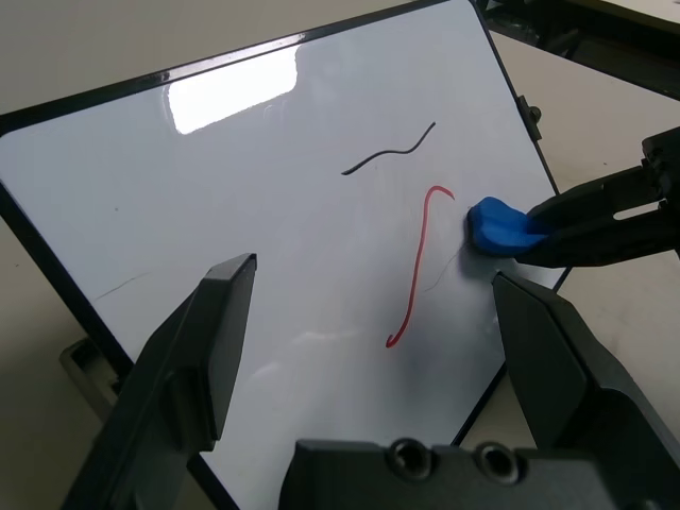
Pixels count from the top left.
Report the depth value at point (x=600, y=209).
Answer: about 227 mm
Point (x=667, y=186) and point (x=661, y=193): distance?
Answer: about 6 mm
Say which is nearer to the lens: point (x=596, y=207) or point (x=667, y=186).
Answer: point (x=667, y=186)
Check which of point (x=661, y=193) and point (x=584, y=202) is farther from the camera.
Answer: point (x=584, y=202)
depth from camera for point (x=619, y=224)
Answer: about 205 mm
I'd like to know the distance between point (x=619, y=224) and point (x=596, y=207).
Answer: about 25 mm
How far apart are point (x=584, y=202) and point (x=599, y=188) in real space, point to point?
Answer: about 10 mm
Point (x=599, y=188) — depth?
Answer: about 225 mm
